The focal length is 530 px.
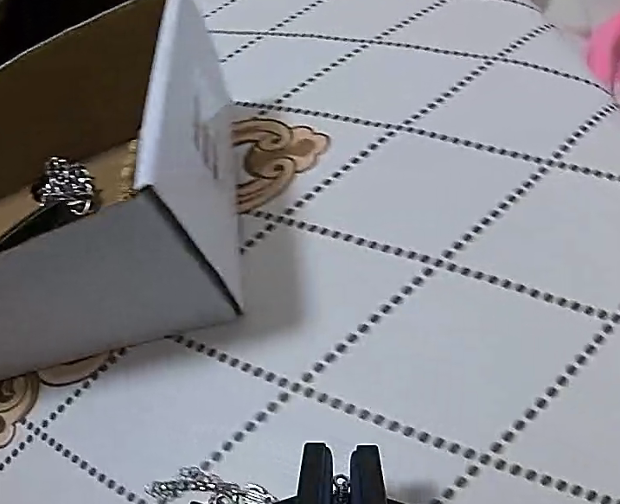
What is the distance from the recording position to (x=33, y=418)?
0.186m

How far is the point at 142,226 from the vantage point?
0.456ft

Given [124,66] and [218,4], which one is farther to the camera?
[218,4]

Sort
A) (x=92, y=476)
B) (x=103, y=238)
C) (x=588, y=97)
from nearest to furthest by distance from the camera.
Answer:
(x=103, y=238) < (x=92, y=476) < (x=588, y=97)

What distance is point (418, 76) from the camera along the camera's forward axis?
23.5 centimetres

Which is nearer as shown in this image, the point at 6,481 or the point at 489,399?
the point at 489,399

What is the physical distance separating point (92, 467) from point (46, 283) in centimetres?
6.9

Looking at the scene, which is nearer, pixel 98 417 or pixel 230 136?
pixel 98 417

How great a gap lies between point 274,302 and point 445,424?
7.3 centimetres

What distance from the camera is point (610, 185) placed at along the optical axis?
17.9cm

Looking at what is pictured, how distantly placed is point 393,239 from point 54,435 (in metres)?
0.148

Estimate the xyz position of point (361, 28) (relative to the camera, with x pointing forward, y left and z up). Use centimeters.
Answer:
(26.7, -2.6, 12.0)

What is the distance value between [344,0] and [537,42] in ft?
0.375

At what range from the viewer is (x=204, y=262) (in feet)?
0.525

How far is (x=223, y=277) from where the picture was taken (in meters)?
0.172

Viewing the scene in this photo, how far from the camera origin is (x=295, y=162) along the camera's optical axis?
0.223m

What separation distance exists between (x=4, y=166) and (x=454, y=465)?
0.845ft

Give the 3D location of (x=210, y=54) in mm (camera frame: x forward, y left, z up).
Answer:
(219, 43, 87)

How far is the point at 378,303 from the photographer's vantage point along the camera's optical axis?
0.177 meters

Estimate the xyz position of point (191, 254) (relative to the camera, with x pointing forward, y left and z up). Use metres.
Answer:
(0.154, 0.035, 0.000)

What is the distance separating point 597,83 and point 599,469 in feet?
0.561

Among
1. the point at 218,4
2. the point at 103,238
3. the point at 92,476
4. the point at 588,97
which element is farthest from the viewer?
the point at 218,4

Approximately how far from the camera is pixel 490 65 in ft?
0.753
